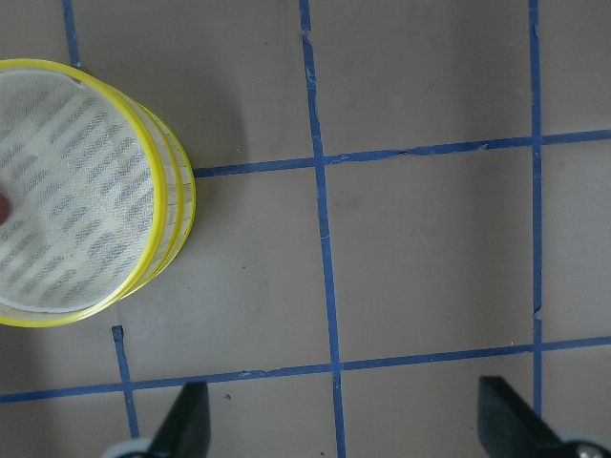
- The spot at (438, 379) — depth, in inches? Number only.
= 20.5
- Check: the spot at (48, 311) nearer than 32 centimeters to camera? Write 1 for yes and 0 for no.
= 0
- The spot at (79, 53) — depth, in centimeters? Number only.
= 45.8
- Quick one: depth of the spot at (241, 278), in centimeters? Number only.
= 49.8
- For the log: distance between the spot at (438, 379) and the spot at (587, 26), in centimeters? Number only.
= 41.6
